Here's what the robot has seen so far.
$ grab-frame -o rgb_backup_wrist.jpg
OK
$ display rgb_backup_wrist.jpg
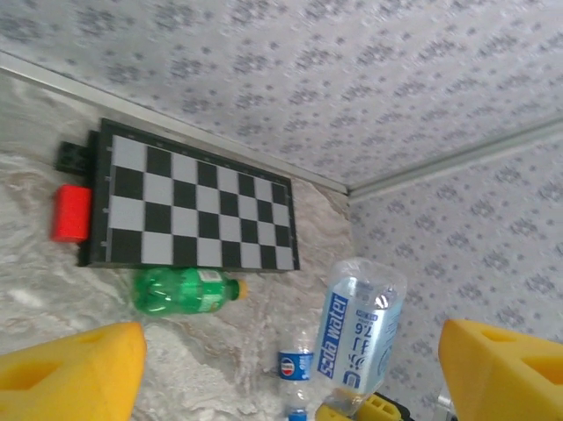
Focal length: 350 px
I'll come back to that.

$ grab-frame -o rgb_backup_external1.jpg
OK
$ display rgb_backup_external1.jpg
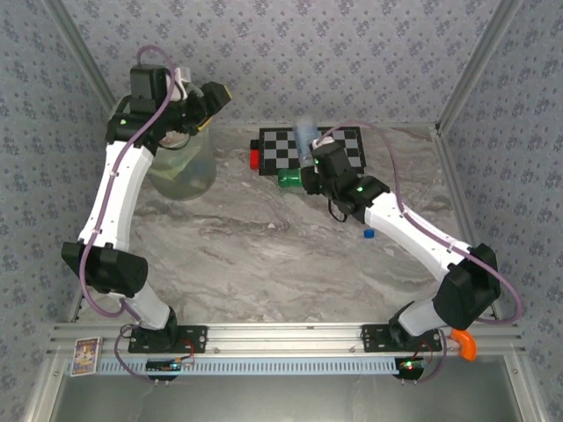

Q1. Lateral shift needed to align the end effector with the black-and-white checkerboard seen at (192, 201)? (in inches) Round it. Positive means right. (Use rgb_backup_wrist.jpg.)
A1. -5

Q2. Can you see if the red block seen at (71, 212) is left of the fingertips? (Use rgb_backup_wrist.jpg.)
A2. yes

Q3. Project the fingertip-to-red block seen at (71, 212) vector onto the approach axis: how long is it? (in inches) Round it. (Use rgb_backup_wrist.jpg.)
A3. 11

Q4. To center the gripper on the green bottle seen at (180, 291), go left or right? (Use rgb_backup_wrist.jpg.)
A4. left

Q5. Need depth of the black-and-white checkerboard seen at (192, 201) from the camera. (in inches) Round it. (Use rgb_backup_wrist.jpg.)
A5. 19

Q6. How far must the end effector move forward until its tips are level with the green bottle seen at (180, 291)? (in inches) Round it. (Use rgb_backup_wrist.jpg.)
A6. 11

